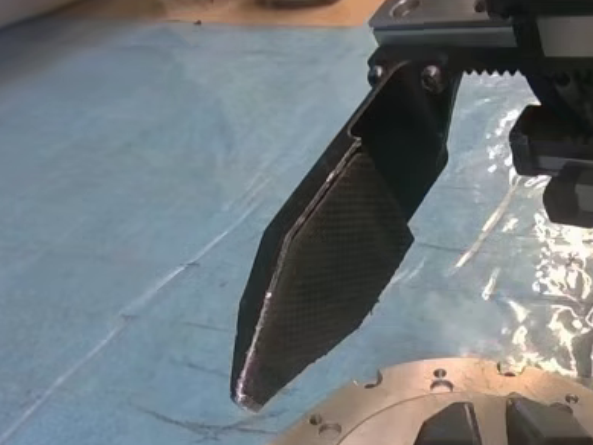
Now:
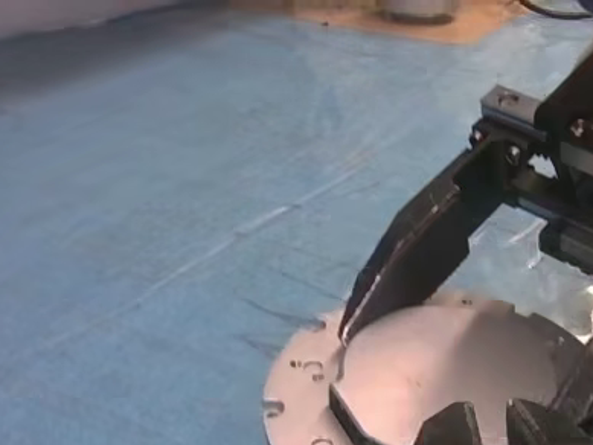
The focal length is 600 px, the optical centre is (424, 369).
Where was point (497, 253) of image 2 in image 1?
[444, 283]
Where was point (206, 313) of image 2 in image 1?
[96, 440]
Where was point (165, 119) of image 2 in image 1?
[21, 172]
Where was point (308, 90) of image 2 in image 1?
[189, 107]
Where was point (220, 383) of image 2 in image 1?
out of view
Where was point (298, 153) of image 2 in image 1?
[186, 191]
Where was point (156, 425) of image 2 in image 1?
out of view
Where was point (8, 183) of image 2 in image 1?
out of view
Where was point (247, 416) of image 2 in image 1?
out of view
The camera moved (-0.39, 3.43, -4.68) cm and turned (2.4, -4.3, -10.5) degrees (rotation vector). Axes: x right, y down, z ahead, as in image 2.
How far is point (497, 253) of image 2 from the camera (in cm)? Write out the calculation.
In image 1: (444, 283)
Lens distortion: small
With the camera's turn undone = (444, 283) rotated by (-2.4, 4.3, 10.5) degrees = (502, 317)
Shift in y = 317 - 253 = 64 px
Pixels from centre = 317 - 369 = -52 px
Depth = (focal length × move down - pixels from centre × move ahead) / shift = (600 × 3.43 - (-52) × (-4.68)) / 64 = (2058 - 243.36) / 64 = 1814.64 / 64 = 28.4 cm
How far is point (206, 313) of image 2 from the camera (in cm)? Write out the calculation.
In image 1: (96, 440)
Lens distortion: small
With the camera's turn undone = (96, 440) rotated by (-2.4, 4.3, 10.5) degrees = (142, 407)
Shift in y = 407 - 313 = 94 px
Pixels from centre = 407 - 369 = 38 px
Depth = (focal length × move down - pixels from centre × move ahead) / shift = (600 × 3.43 - 38 × (-4.68)) / 94 = (2058 - (-177.84)) / 94 = 2235.84 / 94 = 23.8 cm
